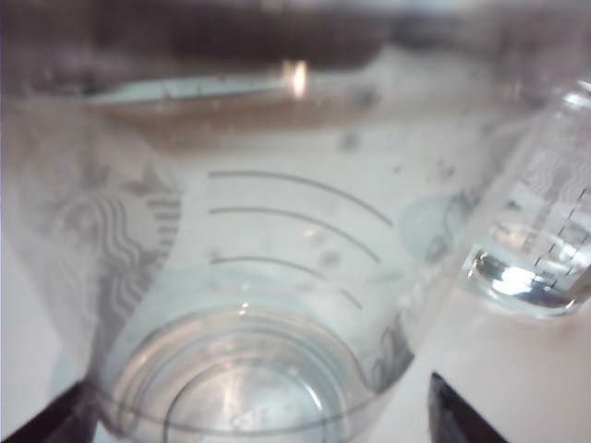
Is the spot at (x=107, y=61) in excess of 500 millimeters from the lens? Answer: no
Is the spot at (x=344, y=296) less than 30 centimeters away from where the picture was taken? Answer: yes
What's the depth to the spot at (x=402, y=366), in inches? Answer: 6.9 inches
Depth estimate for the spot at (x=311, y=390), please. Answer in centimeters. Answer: 16.2 centimeters
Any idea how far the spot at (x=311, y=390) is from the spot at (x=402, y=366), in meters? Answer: 0.040 meters
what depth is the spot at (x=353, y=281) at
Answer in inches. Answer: 8.3 inches
